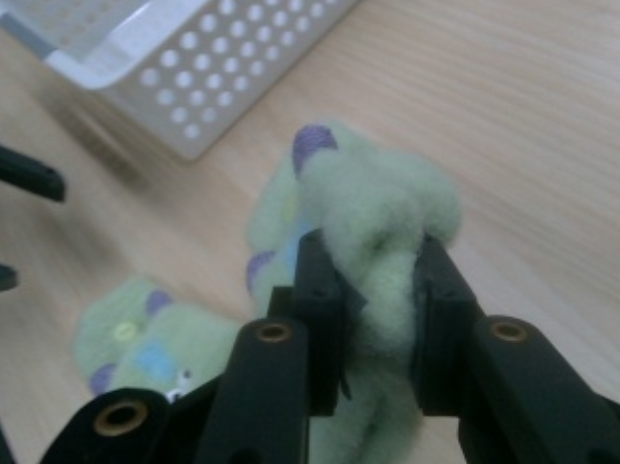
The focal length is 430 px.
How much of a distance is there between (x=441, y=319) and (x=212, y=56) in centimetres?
23.0

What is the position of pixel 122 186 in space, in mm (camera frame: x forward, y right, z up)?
(306, -130, 32)

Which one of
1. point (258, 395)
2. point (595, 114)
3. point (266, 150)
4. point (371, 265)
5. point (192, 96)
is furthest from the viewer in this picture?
point (266, 150)

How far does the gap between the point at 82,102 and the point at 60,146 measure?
0.146ft

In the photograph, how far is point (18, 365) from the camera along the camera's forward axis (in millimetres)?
264

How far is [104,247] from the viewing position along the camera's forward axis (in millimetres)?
286

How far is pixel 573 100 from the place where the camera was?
233 millimetres

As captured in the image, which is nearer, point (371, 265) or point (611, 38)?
point (371, 265)

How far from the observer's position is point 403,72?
0.910 feet

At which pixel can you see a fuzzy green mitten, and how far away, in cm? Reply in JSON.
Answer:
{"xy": [371, 208], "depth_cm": 8.8}

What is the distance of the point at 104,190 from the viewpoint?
1.018ft

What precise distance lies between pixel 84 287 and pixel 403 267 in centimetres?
25.0

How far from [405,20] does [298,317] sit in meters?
0.28

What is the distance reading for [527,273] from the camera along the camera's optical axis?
201 millimetres

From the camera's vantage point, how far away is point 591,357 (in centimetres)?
17.8

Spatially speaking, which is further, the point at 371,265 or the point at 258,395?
the point at 371,265

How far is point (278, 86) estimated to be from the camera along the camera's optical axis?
30.5cm

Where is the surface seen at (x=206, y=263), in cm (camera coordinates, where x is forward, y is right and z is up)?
(25.7, -6.1, -1.9)
